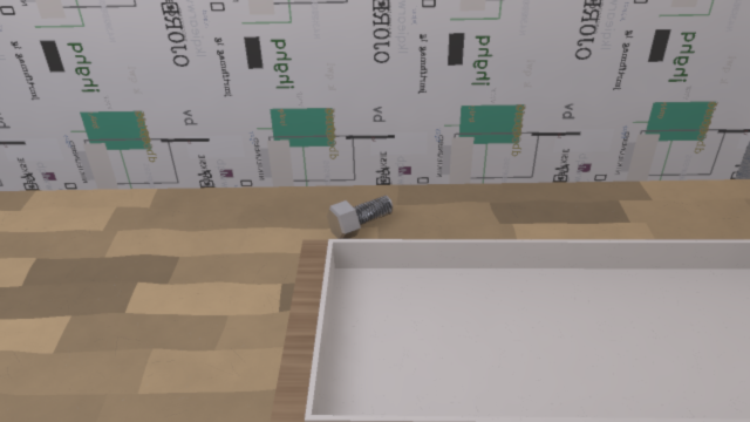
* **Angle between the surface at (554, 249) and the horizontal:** 89°
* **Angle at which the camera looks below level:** 36°
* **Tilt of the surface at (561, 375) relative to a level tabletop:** 0°
